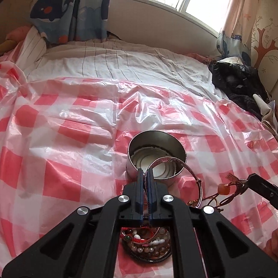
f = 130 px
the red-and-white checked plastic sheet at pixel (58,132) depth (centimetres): 20
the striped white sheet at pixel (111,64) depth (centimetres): 52
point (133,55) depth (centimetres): 61
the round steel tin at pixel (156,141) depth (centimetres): 25
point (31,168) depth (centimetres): 14
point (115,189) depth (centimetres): 19
